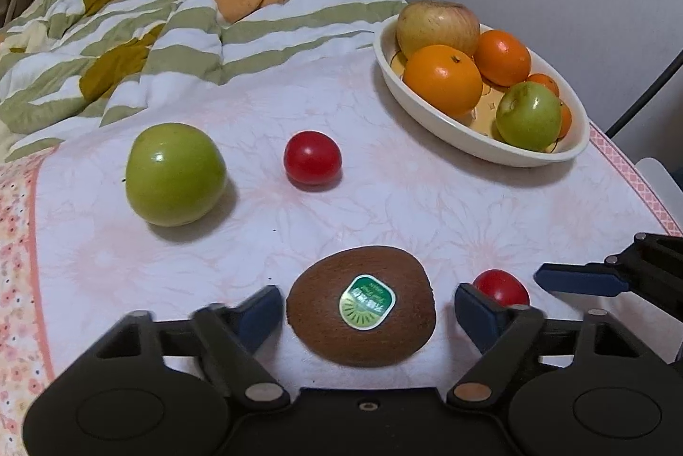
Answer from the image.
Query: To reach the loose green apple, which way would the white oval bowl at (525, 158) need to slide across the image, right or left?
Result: Left.
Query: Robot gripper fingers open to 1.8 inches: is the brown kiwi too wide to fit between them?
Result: Yes.
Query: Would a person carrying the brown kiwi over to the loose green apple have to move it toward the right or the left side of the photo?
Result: Left.
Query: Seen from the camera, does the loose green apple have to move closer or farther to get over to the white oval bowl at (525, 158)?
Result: Farther.
